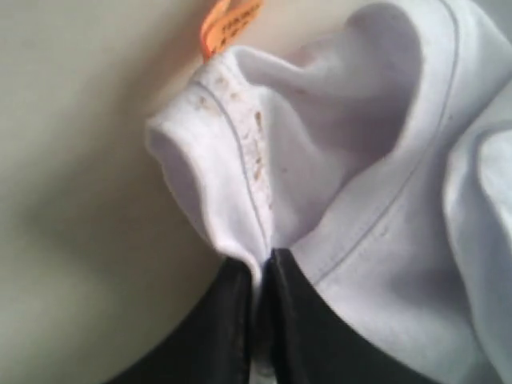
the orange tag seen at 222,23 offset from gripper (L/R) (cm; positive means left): +1.2
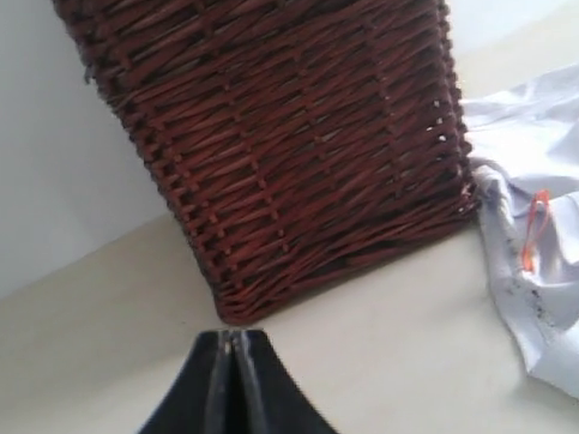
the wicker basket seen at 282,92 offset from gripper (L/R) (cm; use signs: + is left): -3.7
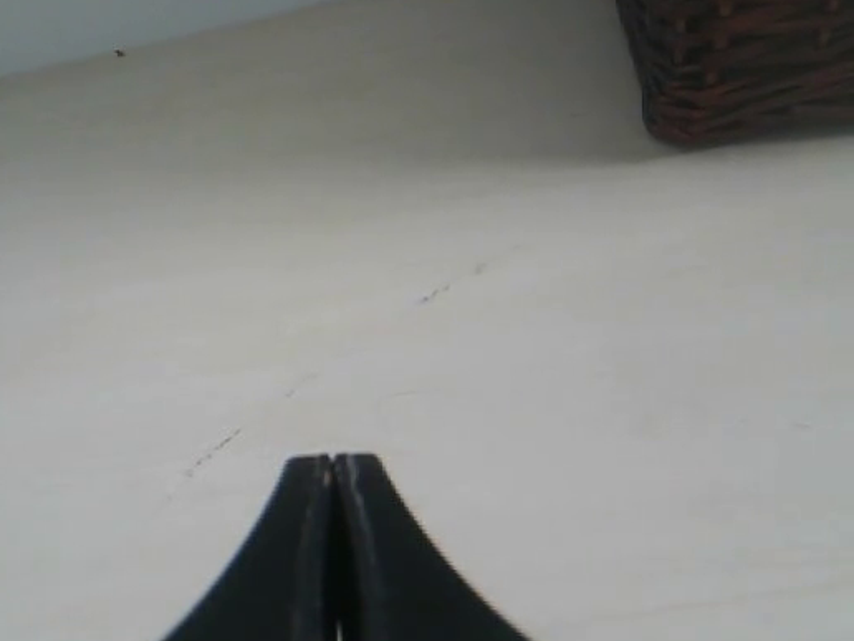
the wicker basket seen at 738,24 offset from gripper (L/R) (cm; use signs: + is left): -17.6
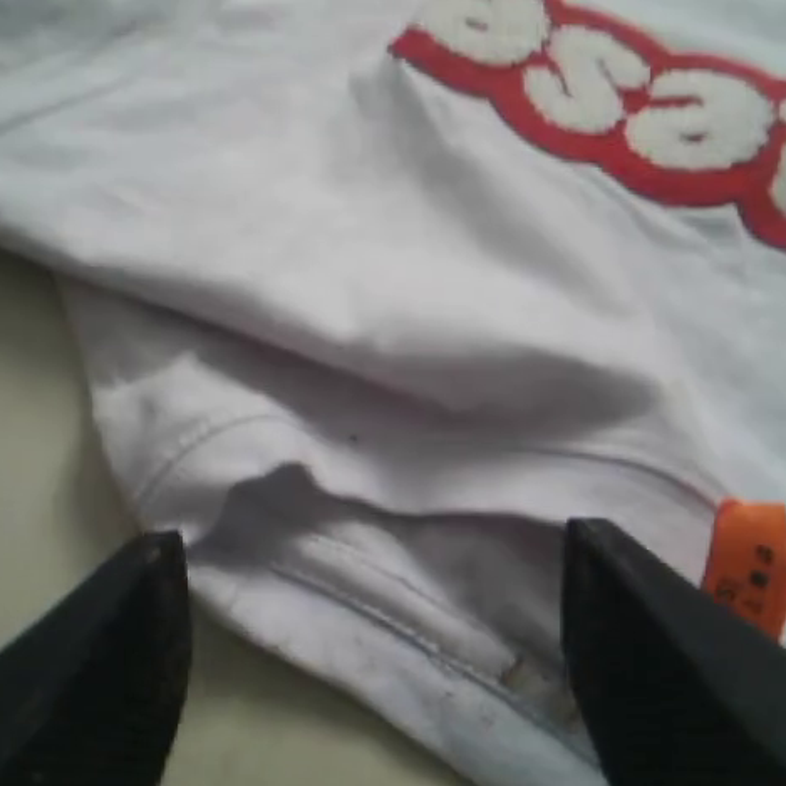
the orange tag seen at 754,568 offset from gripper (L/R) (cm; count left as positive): -6.6
